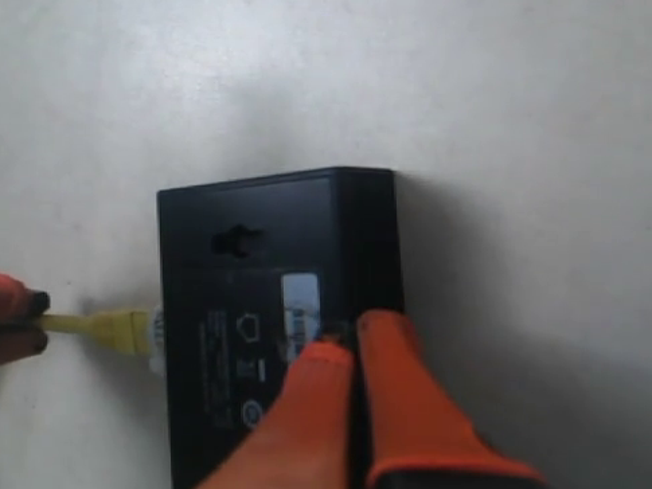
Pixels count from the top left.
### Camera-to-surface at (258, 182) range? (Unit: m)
0.140

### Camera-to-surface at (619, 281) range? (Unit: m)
0.128

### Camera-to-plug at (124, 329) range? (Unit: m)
0.193

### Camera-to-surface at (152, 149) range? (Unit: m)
0.202

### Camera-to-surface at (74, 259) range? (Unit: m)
0.224

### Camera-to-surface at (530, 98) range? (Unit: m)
0.135

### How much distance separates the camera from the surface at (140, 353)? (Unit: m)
0.188

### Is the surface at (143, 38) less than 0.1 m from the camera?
no

